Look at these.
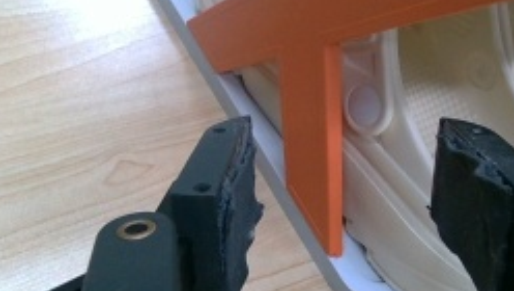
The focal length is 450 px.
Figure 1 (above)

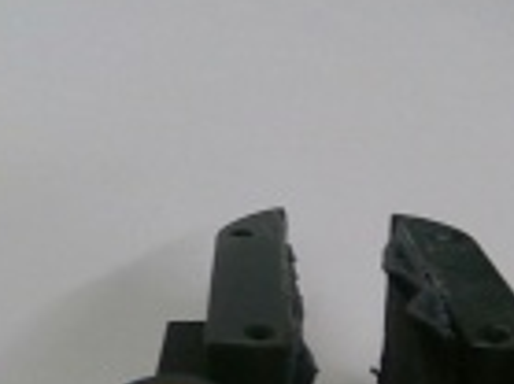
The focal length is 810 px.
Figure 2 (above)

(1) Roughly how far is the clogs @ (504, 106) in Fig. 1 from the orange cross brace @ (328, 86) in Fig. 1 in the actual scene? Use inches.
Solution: Looks like 3.8 in.
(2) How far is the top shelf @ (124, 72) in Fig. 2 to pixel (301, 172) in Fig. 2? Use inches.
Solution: Looks like 1.4 in.
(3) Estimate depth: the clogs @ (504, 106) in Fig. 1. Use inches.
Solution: Somewhere near 7.8 in.
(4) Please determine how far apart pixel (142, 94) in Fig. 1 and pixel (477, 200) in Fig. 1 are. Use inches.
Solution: That's roughly 7.1 in.
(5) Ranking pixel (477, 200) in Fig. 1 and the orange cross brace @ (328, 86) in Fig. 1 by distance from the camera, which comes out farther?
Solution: The orange cross brace @ (328, 86) in Fig. 1 is the more distant one.
